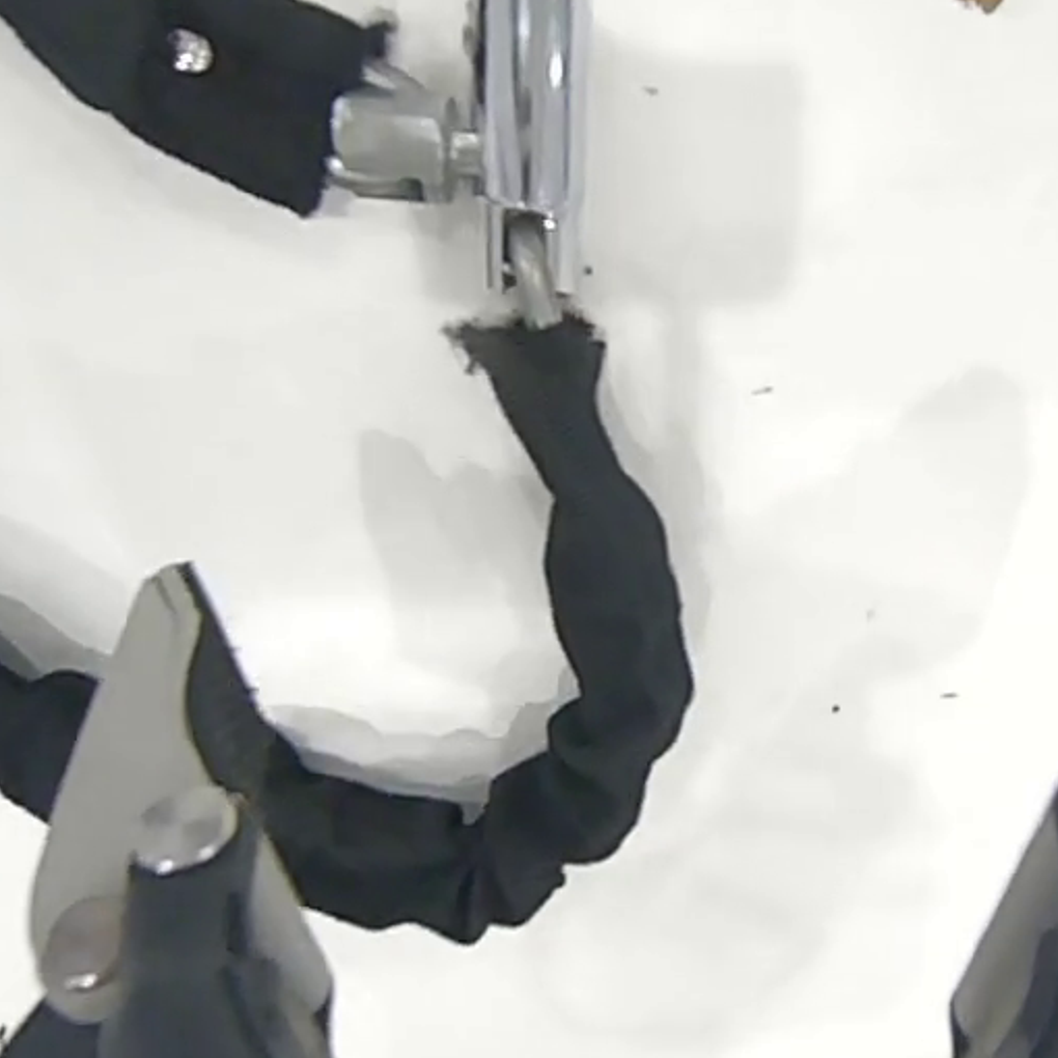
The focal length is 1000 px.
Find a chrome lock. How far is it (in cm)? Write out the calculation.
Position in the image: (397, 144)
Opposite edges: (333, 143), (584, 151)
Apparent size = sqrt((584 - 333)^2 + (151 - 143)^2) = 251 px
Real size ≈ 4.0 cm
Depth = focal length * real size / apparent size = 1000 * 4.0 / 251 = 15.9 cm
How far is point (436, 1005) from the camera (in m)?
0.23
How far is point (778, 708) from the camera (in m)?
0.21
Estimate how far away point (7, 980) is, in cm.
22.2
